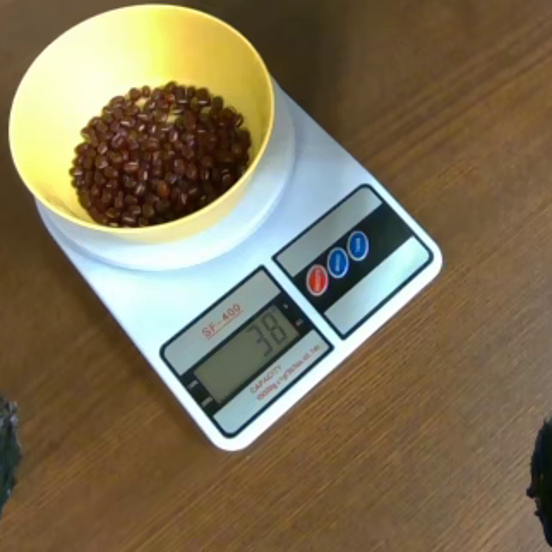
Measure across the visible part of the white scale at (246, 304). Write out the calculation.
Physical size ≈ 15.0 cm
Edge pixels: (129, 336), (351, 158)
Apparent size = √((351 - 129)² + (336 - 158)²) = 285 px
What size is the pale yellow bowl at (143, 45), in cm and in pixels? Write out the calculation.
Physical size ≈ 11.7 cm
Edge pixels: (22, 79), (260, 158)
Apparent size = √((260 - 22)² + (158 - 79)²) = 251 px
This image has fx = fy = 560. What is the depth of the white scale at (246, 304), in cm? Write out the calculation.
Distance = focal length × physical size / apparent size = 560 × 15.0 / 285 = 29.5 cm
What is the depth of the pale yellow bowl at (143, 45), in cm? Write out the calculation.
Distance = focal length × physical size / apparent size = 560 × 11.7 / 251 = 26.1 cm
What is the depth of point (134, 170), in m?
0.287
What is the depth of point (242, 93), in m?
0.283
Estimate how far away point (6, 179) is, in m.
0.334
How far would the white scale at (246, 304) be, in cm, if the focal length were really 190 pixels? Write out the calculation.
Distance = focal length × physical size / apparent size = 190 × 15.0 / 285 = 10.0 cm
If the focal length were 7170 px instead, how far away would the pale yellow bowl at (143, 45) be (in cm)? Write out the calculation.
Distance = focal length × physical size / apparent size = 7170 × 11.7 / 251 = 334.2 cm
